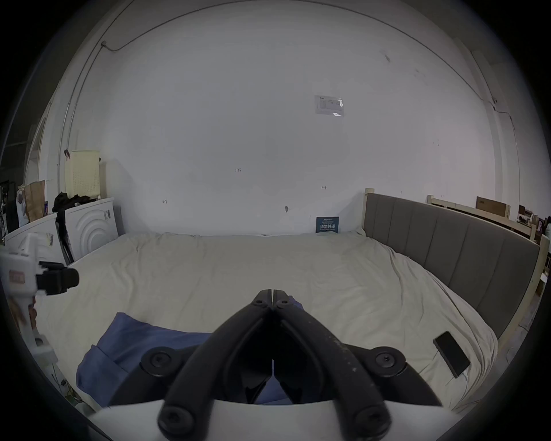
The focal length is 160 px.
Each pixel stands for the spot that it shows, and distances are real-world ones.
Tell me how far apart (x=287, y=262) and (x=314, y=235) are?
0.44 metres

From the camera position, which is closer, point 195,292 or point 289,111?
point 195,292

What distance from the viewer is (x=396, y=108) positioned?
0.94 meters

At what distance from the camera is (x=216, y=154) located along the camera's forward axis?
1.05 meters

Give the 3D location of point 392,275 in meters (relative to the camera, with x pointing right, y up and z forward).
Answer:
(0.475, -0.221, 0.527)

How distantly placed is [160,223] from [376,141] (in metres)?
1.90

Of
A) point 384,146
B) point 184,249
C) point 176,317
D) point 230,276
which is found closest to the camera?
point 176,317

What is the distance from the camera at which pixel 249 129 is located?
101.5 cm

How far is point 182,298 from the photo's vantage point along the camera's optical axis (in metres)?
0.45

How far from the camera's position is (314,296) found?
489 mm

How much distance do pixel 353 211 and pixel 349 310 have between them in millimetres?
904

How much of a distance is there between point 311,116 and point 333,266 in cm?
100.4

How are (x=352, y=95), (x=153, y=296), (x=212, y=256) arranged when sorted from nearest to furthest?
(x=153, y=296) < (x=212, y=256) < (x=352, y=95)

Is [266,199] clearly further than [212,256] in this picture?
Yes

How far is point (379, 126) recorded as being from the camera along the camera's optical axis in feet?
3.27

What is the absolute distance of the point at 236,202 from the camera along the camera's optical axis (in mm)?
1132

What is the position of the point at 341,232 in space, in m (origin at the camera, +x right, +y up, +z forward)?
(0.502, -0.087, 1.180)

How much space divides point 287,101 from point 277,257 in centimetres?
105.3

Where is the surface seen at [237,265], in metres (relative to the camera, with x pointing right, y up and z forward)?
(-0.170, -0.198, 0.703)

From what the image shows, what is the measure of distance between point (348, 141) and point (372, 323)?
1.15 m

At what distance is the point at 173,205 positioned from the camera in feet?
3.70

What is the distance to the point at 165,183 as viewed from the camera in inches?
42.74

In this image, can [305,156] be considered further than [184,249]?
Yes
